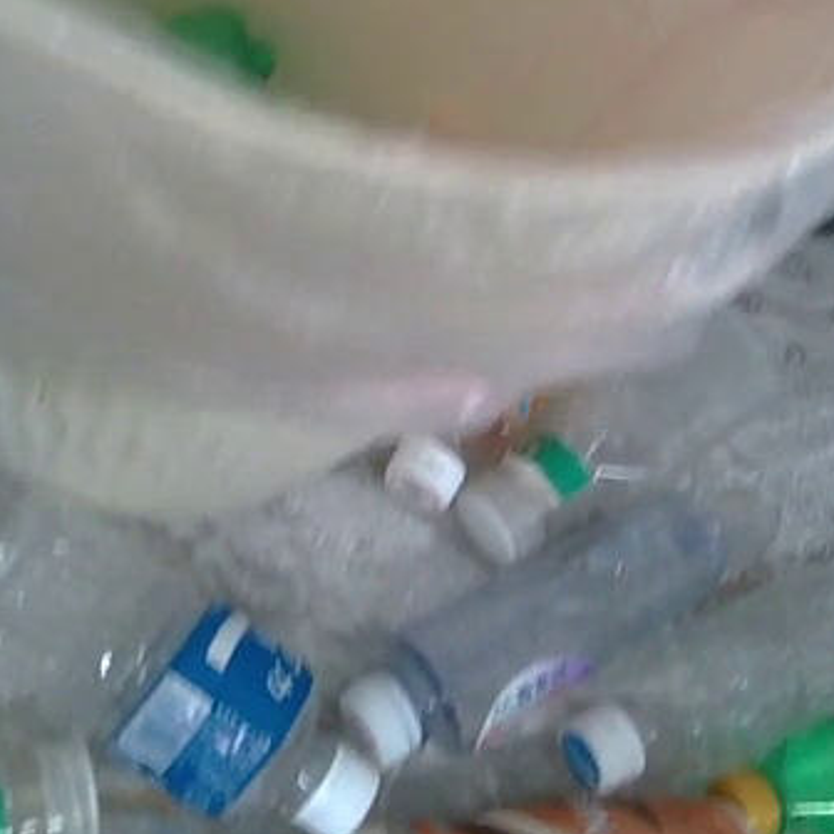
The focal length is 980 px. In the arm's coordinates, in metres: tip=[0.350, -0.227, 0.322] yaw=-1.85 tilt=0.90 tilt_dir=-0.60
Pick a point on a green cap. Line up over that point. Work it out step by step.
Green cap: pixel (217, 45)
Going straight down, the gripper lands at: (112, 800)
Error right in the image ≈ 0.004 m
Error up in the image ≈ 0.301 m
Image right, in the arm's axes = (cos(yaw), sin(yaw)) = (cos(-1.85), sin(-1.85)) = (-0.276, -0.961)
Image up, in the arm's axes = (-sin(yaw), cos(yaw)) = (0.961, -0.276)
Move = error right * image right + error up * image up = 0.004 * (-0.276, -0.961) + 0.301 * (0.961, -0.276) = (0.288, -0.087) m
Target = tip + move = (0.350, -0.227) + (0.288, -0.087) = (0.638, -0.314) m
Distance to move = sqrt(0.288^2 + (-0.087)^2) = 0.301 m
Lined up to begin with (within 0.02 m)? 0.301 >= 0.02, so no
